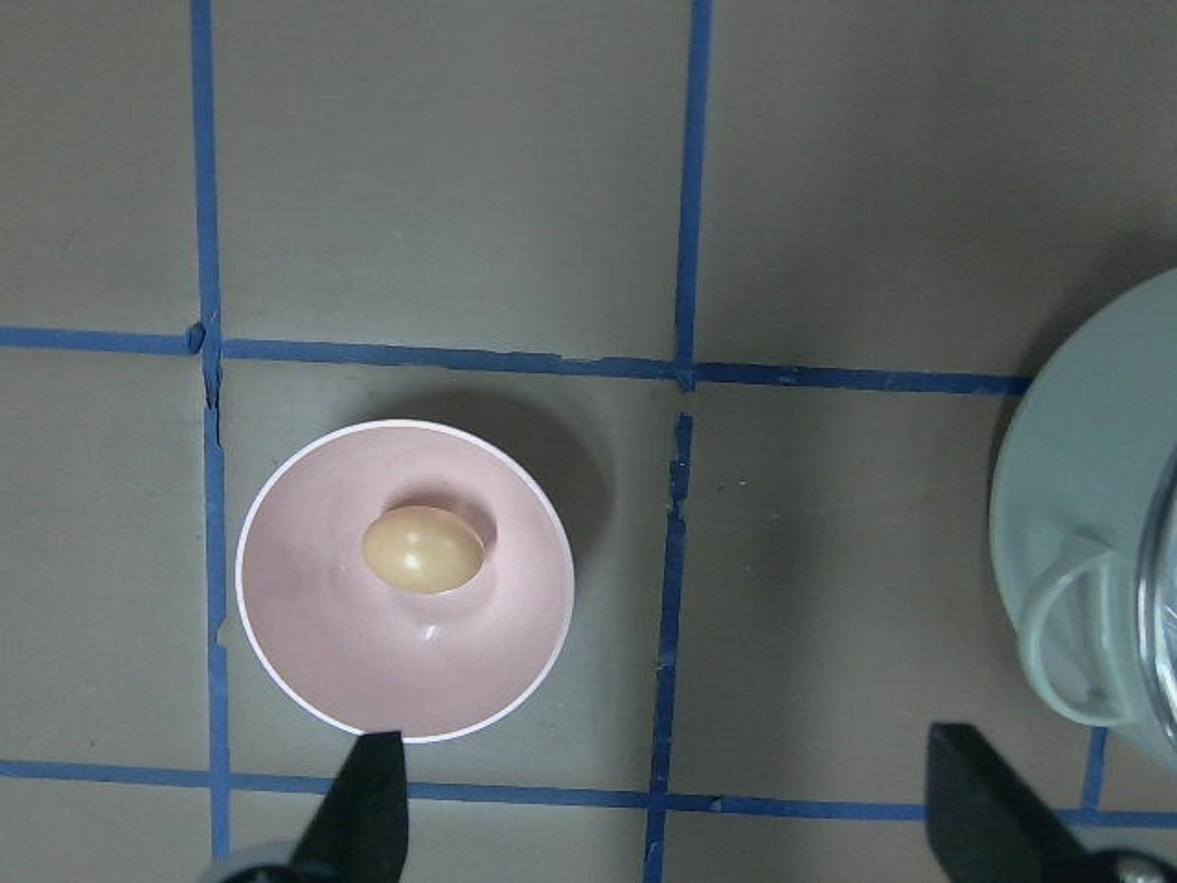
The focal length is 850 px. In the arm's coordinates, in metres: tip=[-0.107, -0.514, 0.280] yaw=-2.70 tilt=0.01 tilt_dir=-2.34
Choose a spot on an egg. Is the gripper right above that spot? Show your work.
Egg: pixel (423, 550)
Where the gripper would land: (614, 496)
Gap right in the picture ≈ -0.092 m
Gap up in the picture ≈ -0.017 m
Picture right, in the arm's axes = (cos(yaw), sin(yaw)) = (cos(-2.70), sin(-2.70)) = (-0.904, -0.427)
Picture up, in the arm's axes = (-sin(yaw), cos(yaw)) = (0.427, -0.904)
Move = gap right * picture right + gap up * picture up = -0.092 * (-0.904, -0.427) + (-0.017) * (0.427, -0.904) = (0.076, 0.055) m
Target = tip + move = (-0.107, -0.514) + (0.076, 0.055) = (-0.031, -0.459) m
Distance to move = sqrt(0.076^2 + 0.055^2) = 0.094 m
Lined up (within 0.02 m)? 0.094 >= 0.02, so no
